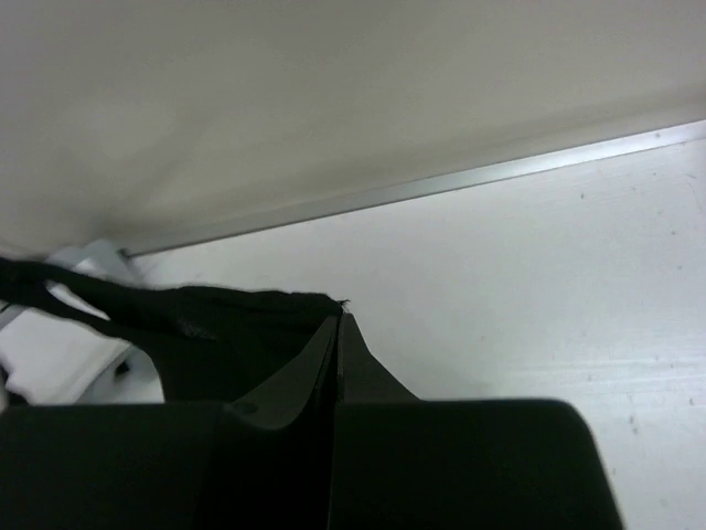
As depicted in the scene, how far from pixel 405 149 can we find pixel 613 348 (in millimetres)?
261

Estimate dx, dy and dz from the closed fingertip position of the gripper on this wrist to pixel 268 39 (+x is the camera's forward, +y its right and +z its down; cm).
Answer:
(16.3, -5.8, -18.6)

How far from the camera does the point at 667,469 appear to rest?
1.048 ft

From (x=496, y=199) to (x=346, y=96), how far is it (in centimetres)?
18.5

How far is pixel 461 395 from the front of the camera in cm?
39.2

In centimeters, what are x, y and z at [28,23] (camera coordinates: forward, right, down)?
(30.0, -22.8, -17.1)

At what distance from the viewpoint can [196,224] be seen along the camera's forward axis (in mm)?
596

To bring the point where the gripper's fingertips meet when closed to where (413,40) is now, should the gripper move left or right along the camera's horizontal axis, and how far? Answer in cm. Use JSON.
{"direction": "right", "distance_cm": 4.7}

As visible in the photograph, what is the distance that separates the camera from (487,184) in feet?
1.484

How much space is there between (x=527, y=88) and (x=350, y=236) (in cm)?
23.1

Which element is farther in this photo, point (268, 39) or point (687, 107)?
point (687, 107)

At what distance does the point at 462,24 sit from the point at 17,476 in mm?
343

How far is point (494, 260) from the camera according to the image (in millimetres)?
422

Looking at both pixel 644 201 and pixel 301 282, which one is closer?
pixel 644 201

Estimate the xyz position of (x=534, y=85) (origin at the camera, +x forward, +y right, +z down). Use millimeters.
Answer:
(356, 149, -152)

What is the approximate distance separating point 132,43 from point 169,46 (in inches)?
1.01

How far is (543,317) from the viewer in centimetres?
38.8

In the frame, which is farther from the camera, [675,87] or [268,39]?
[675,87]

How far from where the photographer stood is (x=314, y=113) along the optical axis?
1.273 ft

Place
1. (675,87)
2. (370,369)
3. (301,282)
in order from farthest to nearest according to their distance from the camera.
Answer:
(301,282)
(675,87)
(370,369)

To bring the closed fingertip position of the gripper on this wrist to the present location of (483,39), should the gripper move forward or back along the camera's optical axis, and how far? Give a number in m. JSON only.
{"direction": "forward", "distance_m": 0.165}

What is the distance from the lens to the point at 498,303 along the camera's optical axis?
40.8 cm

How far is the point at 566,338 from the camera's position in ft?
1.230

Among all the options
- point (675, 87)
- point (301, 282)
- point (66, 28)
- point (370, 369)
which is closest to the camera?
point (370, 369)

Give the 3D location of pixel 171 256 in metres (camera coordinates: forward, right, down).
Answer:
(0.597, -0.253, -0.017)

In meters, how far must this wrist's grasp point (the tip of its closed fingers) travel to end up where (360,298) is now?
0.315

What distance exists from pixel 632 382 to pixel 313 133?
0.350 m
